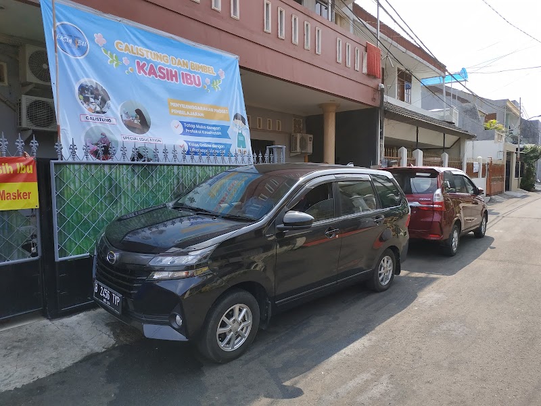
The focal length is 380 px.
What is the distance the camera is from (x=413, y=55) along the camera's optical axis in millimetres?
17891

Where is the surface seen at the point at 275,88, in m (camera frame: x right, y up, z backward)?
(0.14, 3.16, -10.57)

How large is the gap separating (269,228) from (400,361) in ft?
5.57

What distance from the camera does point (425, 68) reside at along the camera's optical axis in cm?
2030

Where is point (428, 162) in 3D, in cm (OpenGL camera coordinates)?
(734, 187, -1772)

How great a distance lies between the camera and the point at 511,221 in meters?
12.8

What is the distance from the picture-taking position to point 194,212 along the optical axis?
3951mm

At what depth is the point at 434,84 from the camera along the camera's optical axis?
918 inches

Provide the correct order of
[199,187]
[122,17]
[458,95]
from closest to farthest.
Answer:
[199,187]
[122,17]
[458,95]

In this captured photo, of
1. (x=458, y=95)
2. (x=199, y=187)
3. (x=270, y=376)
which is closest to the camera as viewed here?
(x=270, y=376)

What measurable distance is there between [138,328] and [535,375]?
11.0 feet

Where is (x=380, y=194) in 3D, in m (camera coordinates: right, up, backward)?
(1.52, 0.12, -5.28)

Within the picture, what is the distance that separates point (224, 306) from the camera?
3.19m

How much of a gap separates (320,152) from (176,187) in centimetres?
1012

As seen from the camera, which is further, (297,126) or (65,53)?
(297,126)

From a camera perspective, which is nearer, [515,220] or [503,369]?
[503,369]

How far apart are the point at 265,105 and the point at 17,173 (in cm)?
971

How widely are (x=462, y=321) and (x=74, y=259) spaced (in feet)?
14.6

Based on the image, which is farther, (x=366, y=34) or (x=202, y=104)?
(x=366, y=34)

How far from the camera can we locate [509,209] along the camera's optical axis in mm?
16781

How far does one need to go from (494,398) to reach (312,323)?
5.97ft

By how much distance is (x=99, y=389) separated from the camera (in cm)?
297

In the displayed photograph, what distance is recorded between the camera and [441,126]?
17672 millimetres
